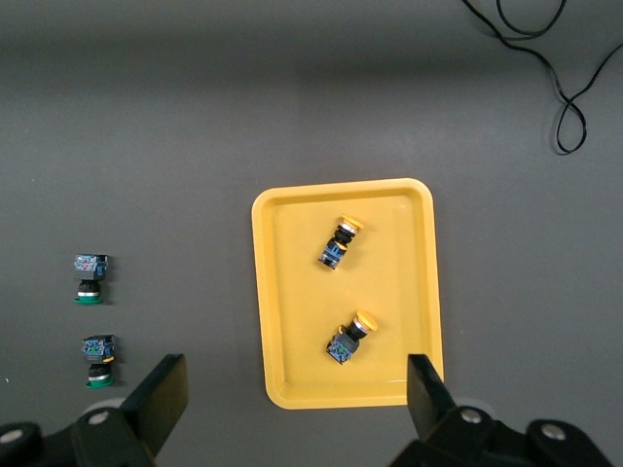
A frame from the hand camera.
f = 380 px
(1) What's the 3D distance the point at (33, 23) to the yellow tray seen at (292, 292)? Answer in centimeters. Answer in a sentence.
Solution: The straight-line distance between the point at (33, 23) and the yellow tray seen at (292, 292) is 60.8 cm.
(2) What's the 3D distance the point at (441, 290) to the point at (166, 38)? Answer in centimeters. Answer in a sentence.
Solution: The straight-line distance between the point at (441, 290) and the point at (166, 38) is 58.6 cm.
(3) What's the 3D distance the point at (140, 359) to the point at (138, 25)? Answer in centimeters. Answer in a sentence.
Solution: The straight-line distance between the point at (140, 359) and the point at (138, 25) is 54.2 cm.
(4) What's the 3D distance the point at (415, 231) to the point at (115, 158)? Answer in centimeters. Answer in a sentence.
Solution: The straight-line distance between the point at (415, 231) and the point at (115, 158) is 49.3 cm.
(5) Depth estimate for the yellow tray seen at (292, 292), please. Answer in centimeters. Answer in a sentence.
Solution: The distance from the camera to the yellow tray seen at (292, 292) is 59.1 cm.
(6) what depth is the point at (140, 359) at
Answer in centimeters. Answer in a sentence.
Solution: Along the camera's viewing axis, the point at (140, 359) is 61.7 cm out.
